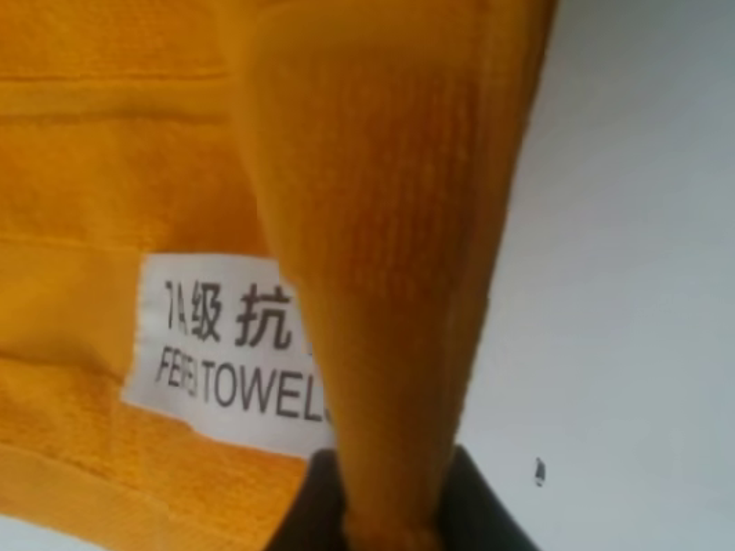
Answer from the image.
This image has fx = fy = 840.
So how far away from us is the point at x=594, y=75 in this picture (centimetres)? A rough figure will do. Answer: 20cm or so.
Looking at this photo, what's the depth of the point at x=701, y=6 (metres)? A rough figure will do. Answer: 0.19m from the camera.
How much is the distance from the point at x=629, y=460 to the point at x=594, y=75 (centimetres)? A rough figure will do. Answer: approx 9cm
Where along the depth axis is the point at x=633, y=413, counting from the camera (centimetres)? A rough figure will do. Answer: The point at x=633, y=413 sits about 21cm away.
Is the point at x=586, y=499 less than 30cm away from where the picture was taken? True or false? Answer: true
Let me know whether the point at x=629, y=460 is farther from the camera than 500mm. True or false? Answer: false
